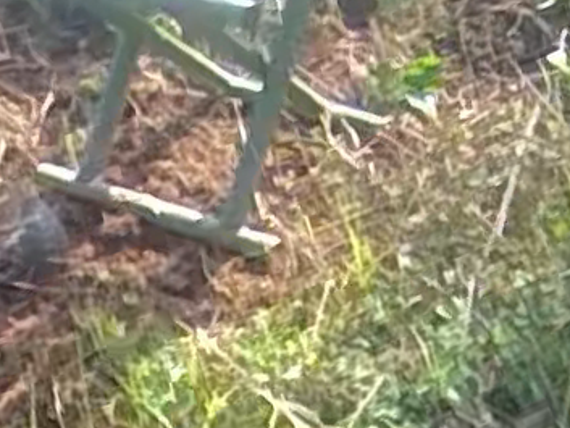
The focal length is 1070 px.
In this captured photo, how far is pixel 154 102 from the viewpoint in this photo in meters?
1.112

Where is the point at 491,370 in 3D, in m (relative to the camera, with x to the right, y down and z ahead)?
(0.140, 0.106, 0.718)

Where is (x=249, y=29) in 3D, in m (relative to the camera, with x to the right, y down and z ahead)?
(-0.032, -0.167, 0.965)

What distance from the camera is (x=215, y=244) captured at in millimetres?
953

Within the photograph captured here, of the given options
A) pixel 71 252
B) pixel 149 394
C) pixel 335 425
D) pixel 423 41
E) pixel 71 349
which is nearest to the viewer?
pixel 335 425

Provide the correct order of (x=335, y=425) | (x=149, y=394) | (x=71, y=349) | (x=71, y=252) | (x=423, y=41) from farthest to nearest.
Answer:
(x=423, y=41) → (x=71, y=252) → (x=71, y=349) → (x=149, y=394) → (x=335, y=425)

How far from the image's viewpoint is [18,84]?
3.705 ft

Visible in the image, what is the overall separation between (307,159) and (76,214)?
22.3cm

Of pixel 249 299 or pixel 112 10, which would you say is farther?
pixel 112 10

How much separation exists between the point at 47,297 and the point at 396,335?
1.070 feet

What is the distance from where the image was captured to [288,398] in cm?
72.0

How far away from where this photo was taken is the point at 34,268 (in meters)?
0.909

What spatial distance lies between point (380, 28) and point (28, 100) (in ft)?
1.256

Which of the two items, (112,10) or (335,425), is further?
(112,10)

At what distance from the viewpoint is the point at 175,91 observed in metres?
1.135

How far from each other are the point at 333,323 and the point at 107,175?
34.8 cm

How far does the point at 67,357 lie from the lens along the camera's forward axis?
2.814 feet

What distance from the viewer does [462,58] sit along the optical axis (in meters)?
1.110

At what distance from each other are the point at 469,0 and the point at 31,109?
484 millimetres

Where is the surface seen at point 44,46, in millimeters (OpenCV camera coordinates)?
(-257, -180, 1152)

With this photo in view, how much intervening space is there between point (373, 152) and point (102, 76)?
1.133 ft

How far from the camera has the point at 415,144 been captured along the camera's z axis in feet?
3.246

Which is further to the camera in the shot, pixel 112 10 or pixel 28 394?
pixel 112 10
